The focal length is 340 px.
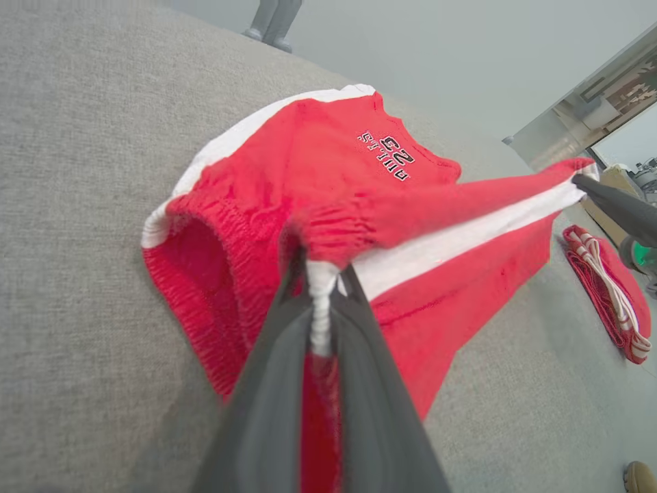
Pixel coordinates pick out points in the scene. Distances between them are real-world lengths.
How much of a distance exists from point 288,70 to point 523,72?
2.788ft

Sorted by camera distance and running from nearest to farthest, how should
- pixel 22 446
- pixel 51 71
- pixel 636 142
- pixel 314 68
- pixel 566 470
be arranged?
pixel 22 446, pixel 51 71, pixel 566 470, pixel 314 68, pixel 636 142

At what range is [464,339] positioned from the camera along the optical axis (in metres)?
0.226

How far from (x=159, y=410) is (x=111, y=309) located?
44 mm

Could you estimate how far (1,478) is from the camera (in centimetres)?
9.2

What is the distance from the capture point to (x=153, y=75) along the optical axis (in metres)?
0.201

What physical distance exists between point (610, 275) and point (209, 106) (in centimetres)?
52.1

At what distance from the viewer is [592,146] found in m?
3.682

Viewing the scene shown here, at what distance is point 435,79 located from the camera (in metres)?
0.808

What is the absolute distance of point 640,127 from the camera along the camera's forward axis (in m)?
3.322

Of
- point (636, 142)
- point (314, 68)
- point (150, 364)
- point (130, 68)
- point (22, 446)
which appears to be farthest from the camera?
point (636, 142)

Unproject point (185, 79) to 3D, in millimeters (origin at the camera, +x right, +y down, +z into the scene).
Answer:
(-97, -115, 215)

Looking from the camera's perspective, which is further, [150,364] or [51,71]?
[51,71]

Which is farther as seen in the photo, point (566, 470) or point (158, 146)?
point (566, 470)

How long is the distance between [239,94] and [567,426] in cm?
37.5

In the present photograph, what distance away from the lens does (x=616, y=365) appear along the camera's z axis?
393 millimetres

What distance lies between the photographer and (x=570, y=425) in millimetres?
284

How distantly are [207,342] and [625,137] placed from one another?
468.1cm

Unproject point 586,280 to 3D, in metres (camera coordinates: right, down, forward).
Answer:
(0.334, 0.044, 0.437)

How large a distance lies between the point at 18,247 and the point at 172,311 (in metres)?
0.064

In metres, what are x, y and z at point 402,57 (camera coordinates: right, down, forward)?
(0.166, -0.420, 0.721)

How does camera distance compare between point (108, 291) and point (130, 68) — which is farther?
point (130, 68)

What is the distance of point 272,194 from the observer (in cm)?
18.4
